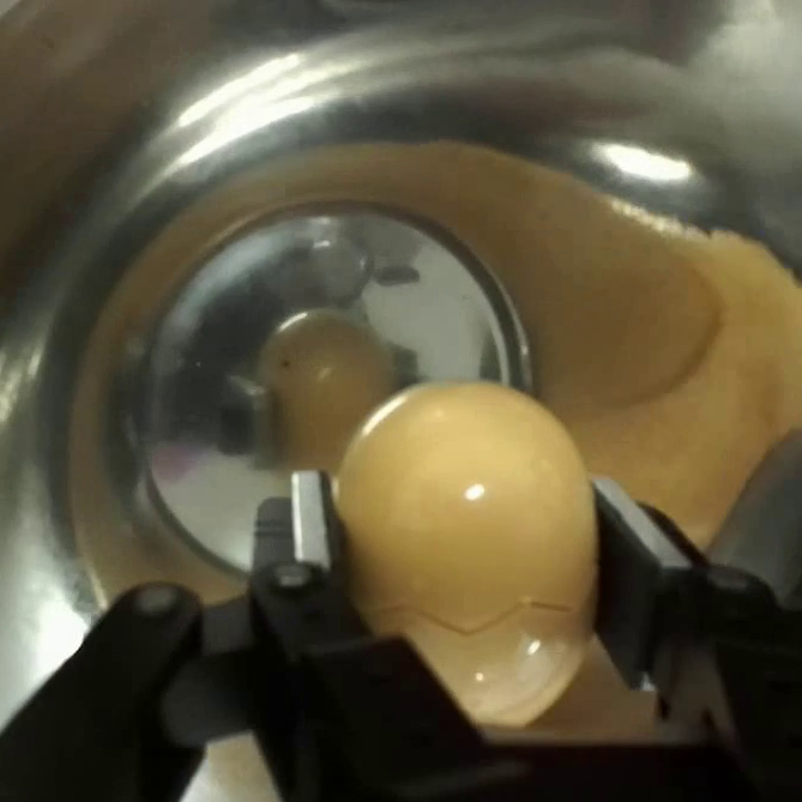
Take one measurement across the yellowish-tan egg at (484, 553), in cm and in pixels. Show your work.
Actual size: about 4.1 cm
Opposite edges: (357, 584), (596, 526)
Size in the image = sqrt((596 - 357)^2 + (584 - 526)^2) = 246 px
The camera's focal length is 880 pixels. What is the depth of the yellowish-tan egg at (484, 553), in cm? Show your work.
Distance = focal length * actual size / size in the image = 880 * 4.1 / 246 = 14.7 cm
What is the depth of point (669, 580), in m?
0.131
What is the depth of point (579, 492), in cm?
14.6
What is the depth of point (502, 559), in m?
0.137
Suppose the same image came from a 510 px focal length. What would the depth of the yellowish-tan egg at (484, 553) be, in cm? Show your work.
Distance = focal length * actual size / size in the image = 510 * 4.1 / 246 = 8.5 cm
